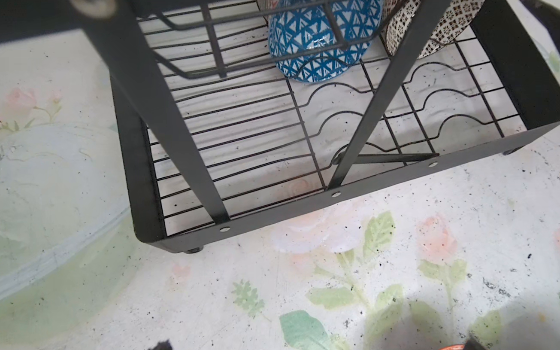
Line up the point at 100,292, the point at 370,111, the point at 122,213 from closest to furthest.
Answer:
the point at 370,111 < the point at 100,292 < the point at 122,213

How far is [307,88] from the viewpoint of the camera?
344mm

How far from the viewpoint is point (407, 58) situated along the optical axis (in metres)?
0.114

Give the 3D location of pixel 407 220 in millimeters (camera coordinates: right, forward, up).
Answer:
(138, 291, -46)

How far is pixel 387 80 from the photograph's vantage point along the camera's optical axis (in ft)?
0.410

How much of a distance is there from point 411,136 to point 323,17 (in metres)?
0.160

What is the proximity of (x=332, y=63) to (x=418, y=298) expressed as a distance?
0.257m

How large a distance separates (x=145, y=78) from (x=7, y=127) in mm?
337

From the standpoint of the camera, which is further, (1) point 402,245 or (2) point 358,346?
(1) point 402,245

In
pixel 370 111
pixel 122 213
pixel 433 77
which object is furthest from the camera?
pixel 433 77

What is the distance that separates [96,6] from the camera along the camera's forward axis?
0.227ft

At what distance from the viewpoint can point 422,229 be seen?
0.943 feet

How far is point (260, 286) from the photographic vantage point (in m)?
0.274

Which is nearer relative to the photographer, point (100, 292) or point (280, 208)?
point (280, 208)

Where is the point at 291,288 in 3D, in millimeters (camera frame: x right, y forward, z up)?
(12, 272, -102)

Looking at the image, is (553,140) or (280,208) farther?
(553,140)

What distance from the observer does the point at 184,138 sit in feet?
0.403

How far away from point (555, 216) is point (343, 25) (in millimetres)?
318

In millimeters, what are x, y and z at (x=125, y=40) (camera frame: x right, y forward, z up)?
(-36, 78, 30)

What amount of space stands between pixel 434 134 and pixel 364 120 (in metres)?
0.221

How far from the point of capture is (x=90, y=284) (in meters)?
0.280

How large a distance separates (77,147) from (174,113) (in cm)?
27.3

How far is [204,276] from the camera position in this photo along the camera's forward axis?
279mm
